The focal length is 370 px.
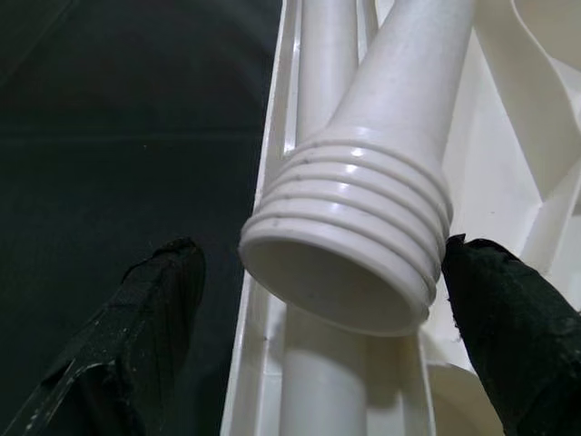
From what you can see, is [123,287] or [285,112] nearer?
[123,287]

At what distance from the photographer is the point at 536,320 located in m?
0.066

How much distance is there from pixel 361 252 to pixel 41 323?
0.171m

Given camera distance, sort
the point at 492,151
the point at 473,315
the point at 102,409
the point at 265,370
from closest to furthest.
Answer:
the point at 102,409
the point at 473,315
the point at 265,370
the point at 492,151

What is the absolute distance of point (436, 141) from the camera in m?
0.091

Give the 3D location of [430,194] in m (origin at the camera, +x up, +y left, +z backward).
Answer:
(0.004, -0.029, -0.077)

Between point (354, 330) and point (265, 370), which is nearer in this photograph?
point (354, 330)

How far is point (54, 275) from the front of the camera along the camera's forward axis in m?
0.181

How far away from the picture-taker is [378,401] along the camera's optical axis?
10.2cm

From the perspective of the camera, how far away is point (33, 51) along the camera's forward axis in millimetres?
321

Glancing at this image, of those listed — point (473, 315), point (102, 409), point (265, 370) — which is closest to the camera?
point (102, 409)

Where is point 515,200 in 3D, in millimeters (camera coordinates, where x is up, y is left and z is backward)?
(6, -98, -162)

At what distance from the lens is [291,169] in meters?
0.078

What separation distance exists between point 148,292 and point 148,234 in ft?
0.418

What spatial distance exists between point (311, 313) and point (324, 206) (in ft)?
0.104

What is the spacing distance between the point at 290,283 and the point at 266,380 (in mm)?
48

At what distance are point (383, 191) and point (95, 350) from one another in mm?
58

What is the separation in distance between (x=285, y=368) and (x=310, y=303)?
2.3 centimetres

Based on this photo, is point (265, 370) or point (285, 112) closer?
point (265, 370)

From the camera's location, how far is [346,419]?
3.34 inches

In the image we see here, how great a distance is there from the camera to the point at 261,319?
4.95 inches

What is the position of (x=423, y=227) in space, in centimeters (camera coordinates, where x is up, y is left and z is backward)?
(-0.3, -2.7, -7.7)

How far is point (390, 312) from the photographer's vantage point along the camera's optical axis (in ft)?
0.261
